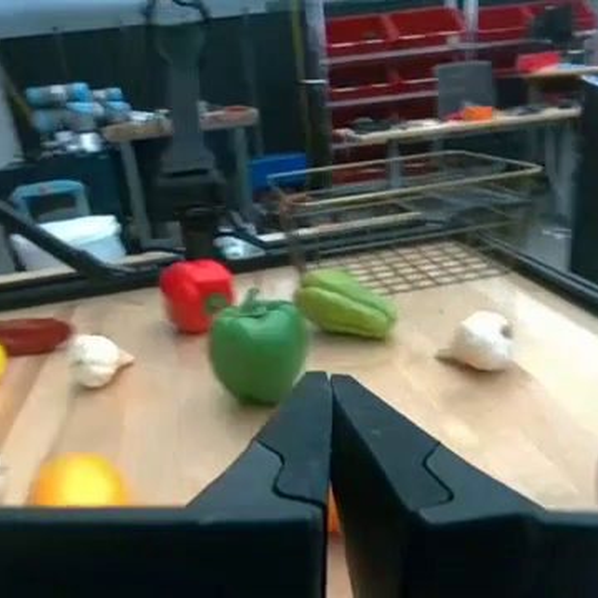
The estimated width of the white garlic bulb at (480, 346) is 4.4 centimetres.
Side to side, the width of the green pepper at (339, 304) is about 5.4 centimetres.
In reality, the red pepper at (196, 281) is 7.1 centimetres wide.
Comparing the red pepper at (196, 281) and the white garlic bulb at (480, 346), the more distant object is the red pepper.
End to end, the green pepper at (339, 304) spans about 9.6 centimetres.
Along the camera's viewing axis, the green pepper at (339, 304) is 50.8 centimetres out.
Between the white garlic bulb at (480, 346) and the red pepper at (196, 281), the distance is 28.4 centimetres.
